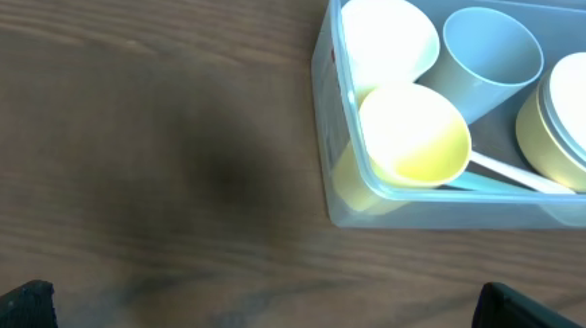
<question>Tell me how far the end effector's fingertips are from the yellow bowl seen at (554, 163). Answer in a sentence.</question>
<answer>Distance from the claw tips to the yellow bowl seen at (554, 163) is estimated at 14.0 in.</answer>
